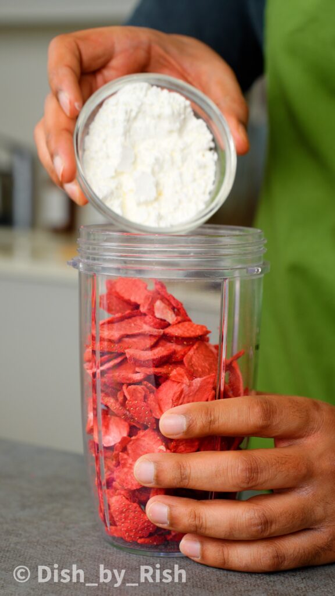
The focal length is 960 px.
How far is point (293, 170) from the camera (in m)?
0.678
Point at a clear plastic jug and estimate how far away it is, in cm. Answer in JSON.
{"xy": [161, 356], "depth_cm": 44.9}
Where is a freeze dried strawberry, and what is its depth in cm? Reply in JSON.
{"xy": [127, 343], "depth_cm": 45.4}
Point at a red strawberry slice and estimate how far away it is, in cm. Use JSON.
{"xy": [127, 329], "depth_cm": 45.4}
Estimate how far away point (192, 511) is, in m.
0.437
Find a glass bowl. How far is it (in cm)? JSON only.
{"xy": [200, 112], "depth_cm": 53.9}
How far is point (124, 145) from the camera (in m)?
0.506
